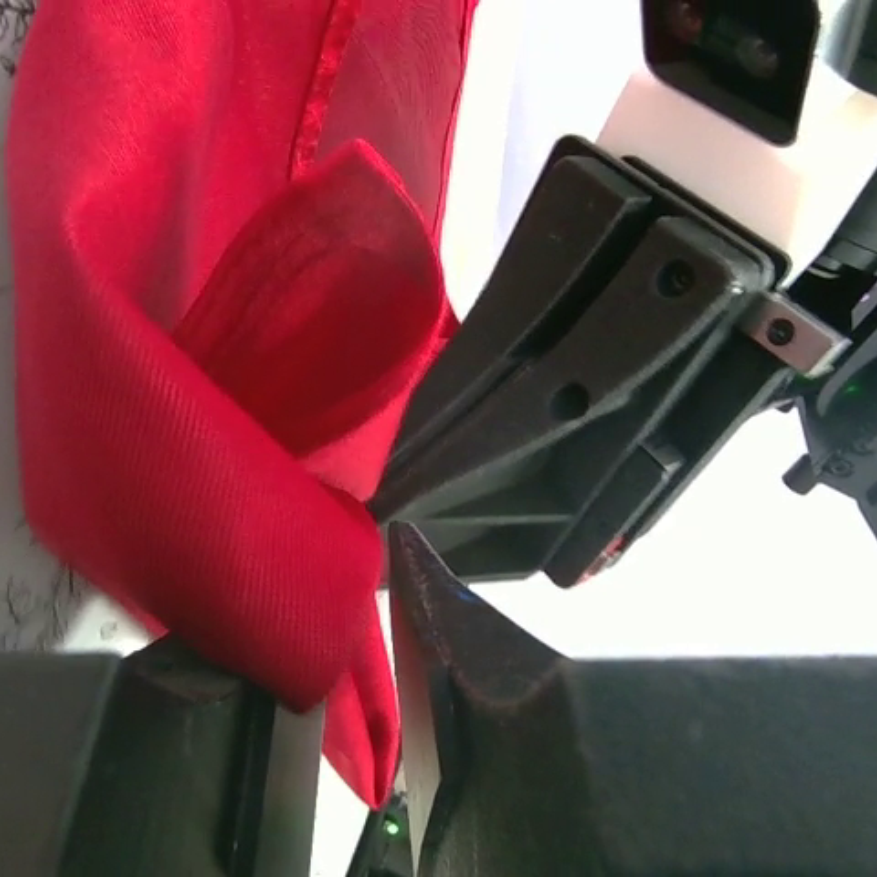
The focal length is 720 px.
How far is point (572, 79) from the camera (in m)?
0.463
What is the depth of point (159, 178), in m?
0.100
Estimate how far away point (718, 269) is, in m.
0.143
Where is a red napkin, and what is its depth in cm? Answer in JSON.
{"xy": [227, 165], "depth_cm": 14.1}
